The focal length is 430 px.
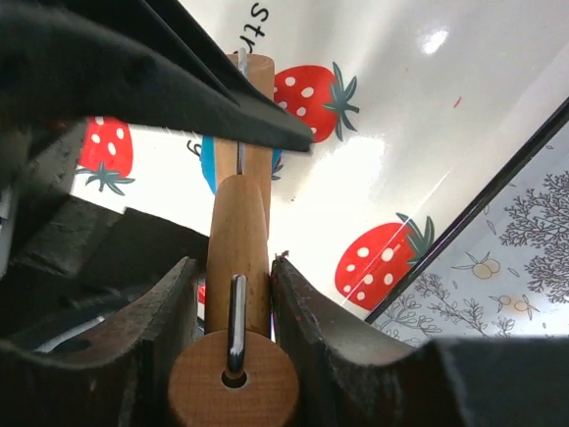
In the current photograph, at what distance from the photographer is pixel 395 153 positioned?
255mm

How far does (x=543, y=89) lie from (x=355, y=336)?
197 millimetres

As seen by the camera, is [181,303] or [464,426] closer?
[464,426]

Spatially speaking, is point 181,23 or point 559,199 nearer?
point 181,23

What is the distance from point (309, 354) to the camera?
0.219 ft

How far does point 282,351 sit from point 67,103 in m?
0.071

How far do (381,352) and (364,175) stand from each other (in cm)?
20.5

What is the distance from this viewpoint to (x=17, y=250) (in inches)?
5.34

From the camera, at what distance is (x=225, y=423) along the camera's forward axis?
75mm

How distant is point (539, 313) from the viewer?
26.6cm

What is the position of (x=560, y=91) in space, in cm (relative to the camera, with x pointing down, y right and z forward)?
(-5.9, 13.2, 21.9)

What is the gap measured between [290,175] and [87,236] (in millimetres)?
153

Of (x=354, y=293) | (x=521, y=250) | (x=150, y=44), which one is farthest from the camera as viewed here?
(x=354, y=293)

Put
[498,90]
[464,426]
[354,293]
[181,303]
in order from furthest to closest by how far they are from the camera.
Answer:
[354,293] > [498,90] > [181,303] > [464,426]

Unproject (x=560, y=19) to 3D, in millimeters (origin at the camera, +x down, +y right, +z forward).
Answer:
(-89, 125, 208)

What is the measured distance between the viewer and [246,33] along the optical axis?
25.5 centimetres

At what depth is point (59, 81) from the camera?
0.081 m

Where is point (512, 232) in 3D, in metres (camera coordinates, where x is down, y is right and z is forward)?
(0.010, 0.127, 0.253)

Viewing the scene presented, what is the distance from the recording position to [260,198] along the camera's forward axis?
0.184 m

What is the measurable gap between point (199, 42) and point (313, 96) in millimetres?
124

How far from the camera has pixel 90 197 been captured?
0.352 metres

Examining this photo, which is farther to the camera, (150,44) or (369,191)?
(369,191)
